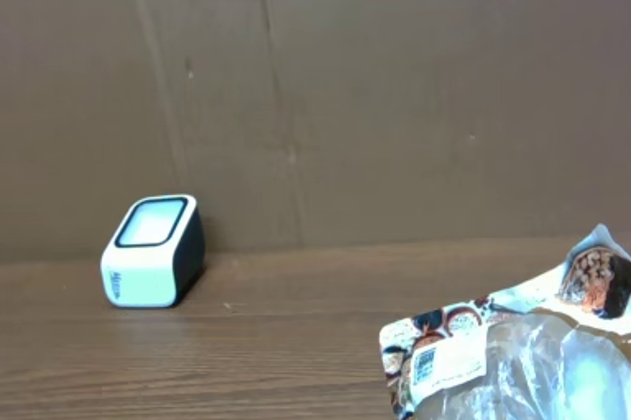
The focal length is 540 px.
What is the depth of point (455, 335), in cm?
28.1
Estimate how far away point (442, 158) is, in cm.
55.4
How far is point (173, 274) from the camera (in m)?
0.554
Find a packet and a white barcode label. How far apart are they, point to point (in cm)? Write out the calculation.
Packet: pixel (525, 363), depth ≈ 23.7 cm
White barcode label: pixel (451, 360), depth ≈ 26.7 cm
Gap across the image ≈ 2.3 cm
Depth gap = 26.7 − 23.7 = 3.0 cm
Distance = √(gap across the image² + depth gap²) = √(2.3² + 3.0²) = 3.8 cm
